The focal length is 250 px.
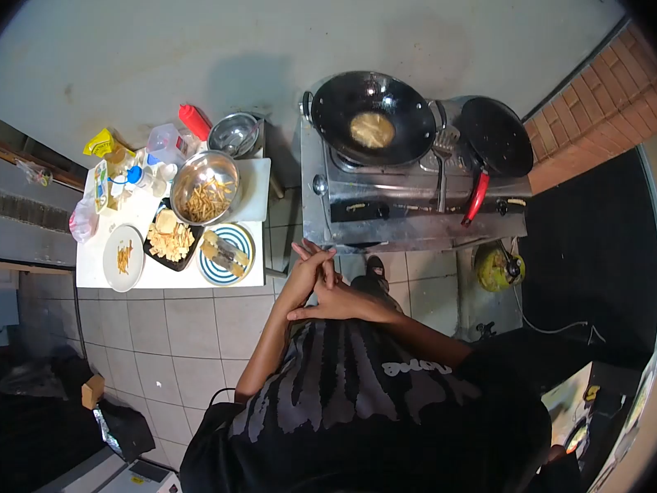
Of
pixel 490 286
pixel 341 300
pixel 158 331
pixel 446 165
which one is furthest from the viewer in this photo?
pixel 158 331

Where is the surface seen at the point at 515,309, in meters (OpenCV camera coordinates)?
(1.297, 0.418, 1.359)

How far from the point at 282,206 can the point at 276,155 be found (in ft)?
1.05

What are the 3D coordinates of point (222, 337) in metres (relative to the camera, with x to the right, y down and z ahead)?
(-0.680, 0.581, 1.448)

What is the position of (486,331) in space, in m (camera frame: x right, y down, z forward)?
(0.997, 0.521, 1.293)

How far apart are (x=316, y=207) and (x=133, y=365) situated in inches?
76.77

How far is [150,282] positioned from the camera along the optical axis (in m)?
0.74

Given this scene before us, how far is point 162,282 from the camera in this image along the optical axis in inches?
29.06

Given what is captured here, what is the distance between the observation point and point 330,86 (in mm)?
574

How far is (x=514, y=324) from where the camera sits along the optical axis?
4.331ft

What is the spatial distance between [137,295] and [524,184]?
227.4cm

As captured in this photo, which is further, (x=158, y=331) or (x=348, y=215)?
(x=158, y=331)

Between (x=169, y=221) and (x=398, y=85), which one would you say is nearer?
(x=398, y=85)

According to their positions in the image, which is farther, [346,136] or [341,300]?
[346,136]

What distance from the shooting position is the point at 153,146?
0.79 metres

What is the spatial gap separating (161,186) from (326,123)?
26.23 inches

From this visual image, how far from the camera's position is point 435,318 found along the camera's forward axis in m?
1.44

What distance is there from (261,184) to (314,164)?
177 mm

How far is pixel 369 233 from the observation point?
75.0cm

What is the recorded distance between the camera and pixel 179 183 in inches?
24.89

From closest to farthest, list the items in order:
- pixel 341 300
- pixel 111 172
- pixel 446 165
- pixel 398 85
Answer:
pixel 341 300
pixel 398 85
pixel 446 165
pixel 111 172

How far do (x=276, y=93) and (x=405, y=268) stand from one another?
1.20 meters

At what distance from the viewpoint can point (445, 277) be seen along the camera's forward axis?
1.52 meters
